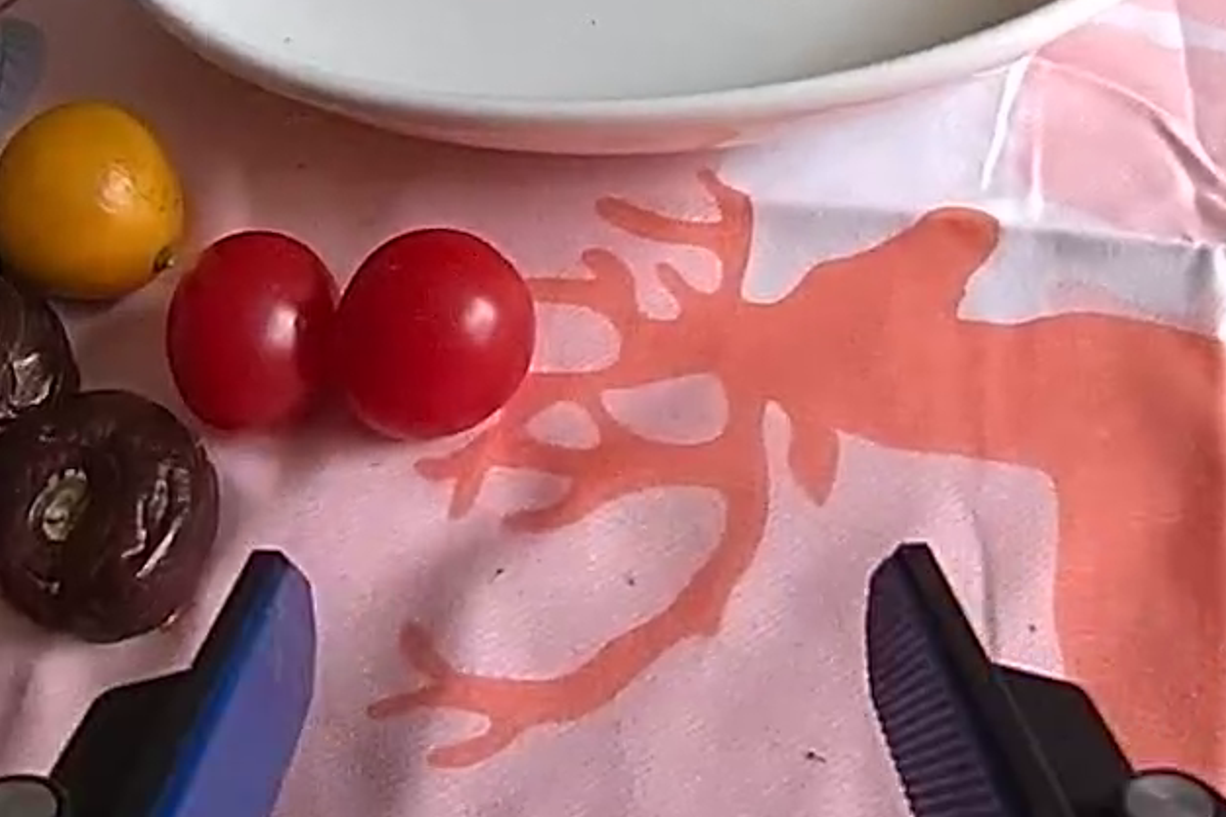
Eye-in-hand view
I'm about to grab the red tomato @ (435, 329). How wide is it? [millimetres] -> I'd say 30mm.
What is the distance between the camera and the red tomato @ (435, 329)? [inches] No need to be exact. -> The camera is 7in from the red tomato @ (435, 329).
